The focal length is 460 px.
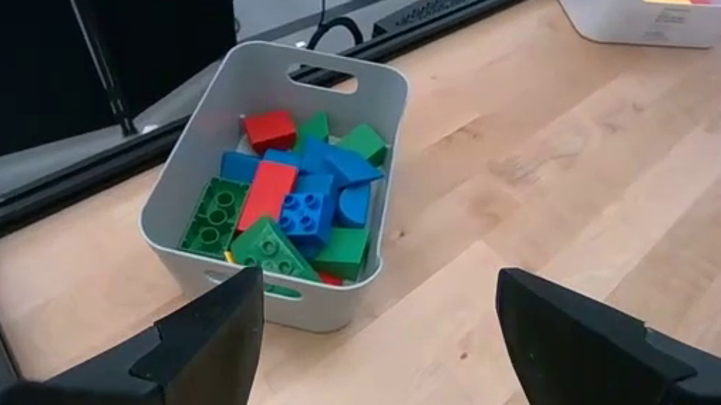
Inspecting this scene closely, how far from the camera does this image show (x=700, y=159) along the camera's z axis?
46.5 centimetres

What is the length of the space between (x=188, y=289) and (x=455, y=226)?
8.23 inches

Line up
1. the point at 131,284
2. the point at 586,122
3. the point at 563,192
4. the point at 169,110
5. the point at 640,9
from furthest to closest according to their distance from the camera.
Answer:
the point at 169,110 → the point at 640,9 → the point at 586,122 → the point at 563,192 → the point at 131,284

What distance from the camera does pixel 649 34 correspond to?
0.565 meters

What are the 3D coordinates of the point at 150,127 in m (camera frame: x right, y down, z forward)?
(-0.720, -0.257, 1.541)

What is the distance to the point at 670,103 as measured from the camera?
51.7cm

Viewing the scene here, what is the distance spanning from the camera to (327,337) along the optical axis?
307mm

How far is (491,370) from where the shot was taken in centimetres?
30.7

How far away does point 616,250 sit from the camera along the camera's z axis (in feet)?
1.255

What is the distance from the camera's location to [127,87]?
4.694ft

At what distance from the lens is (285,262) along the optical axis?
284 millimetres

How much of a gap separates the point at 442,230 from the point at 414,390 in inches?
5.08

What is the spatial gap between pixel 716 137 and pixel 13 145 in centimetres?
168.4

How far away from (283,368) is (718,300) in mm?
337

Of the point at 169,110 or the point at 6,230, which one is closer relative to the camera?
the point at 6,230

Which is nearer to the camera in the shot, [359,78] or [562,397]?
[562,397]

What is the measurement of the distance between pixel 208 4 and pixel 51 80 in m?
0.568

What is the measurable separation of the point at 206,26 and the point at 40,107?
0.605 metres

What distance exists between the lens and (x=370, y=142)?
1.247 feet

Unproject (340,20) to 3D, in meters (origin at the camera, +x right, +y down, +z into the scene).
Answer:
(-0.071, -0.622, 1.592)

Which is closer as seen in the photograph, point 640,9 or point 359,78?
point 359,78

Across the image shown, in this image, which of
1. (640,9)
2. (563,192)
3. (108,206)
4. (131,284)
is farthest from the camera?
(640,9)

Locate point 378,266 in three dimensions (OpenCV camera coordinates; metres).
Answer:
(0.010, 0.036, 0.261)
